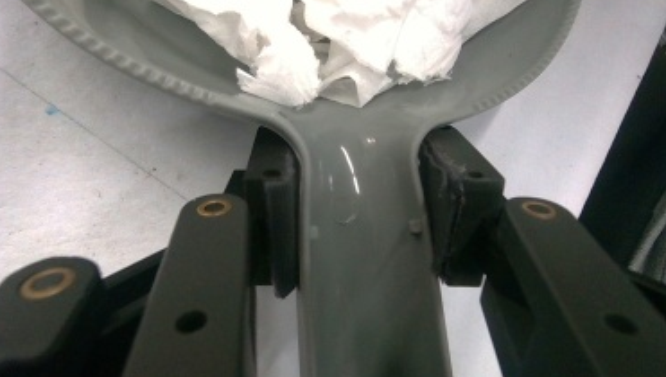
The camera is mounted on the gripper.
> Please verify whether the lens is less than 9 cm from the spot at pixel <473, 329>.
No.
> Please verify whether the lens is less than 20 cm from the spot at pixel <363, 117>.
Yes.
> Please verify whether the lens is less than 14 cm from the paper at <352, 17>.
Yes.
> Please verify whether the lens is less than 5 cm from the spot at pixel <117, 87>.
No.
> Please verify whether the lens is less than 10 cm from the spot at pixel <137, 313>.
Yes.
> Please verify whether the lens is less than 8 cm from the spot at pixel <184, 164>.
No.
